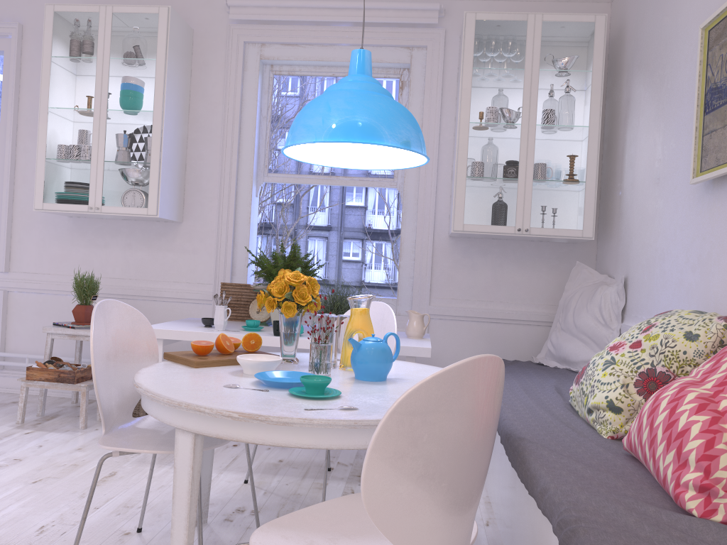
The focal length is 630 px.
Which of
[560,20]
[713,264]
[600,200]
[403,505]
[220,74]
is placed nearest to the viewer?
[403,505]

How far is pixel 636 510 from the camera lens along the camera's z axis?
1.39 m

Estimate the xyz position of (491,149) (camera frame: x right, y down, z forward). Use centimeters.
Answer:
(75, -72, 370)

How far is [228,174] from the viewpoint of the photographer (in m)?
4.24

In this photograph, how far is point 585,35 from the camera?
144 inches

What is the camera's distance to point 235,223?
4.28 m

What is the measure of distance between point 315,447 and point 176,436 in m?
0.39

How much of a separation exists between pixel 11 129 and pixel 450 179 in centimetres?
305

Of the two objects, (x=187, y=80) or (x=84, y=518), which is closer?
(x=84, y=518)

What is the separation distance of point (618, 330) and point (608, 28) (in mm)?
1983

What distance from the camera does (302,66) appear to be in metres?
4.34

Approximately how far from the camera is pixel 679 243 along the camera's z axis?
107 inches

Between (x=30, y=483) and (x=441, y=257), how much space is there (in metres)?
2.60

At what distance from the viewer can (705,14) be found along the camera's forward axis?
2600mm

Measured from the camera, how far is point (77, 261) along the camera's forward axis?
4348 mm

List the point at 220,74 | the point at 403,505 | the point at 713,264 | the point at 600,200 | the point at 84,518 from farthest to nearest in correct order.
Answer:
the point at 220,74
the point at 600,200
the point at 713,264
the point at 84,518
the point at 403,505

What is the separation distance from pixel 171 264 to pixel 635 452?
333cm

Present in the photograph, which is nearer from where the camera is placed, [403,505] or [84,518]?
[403,505]

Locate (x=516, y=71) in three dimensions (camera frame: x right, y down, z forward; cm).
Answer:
(90, -118, 368)

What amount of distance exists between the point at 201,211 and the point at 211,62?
1016 mm

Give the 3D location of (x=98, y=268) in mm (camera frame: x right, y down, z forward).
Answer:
(-1825, -27, 4334)

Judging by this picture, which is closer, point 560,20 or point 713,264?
point 713,264

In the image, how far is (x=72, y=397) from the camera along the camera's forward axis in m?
4.12
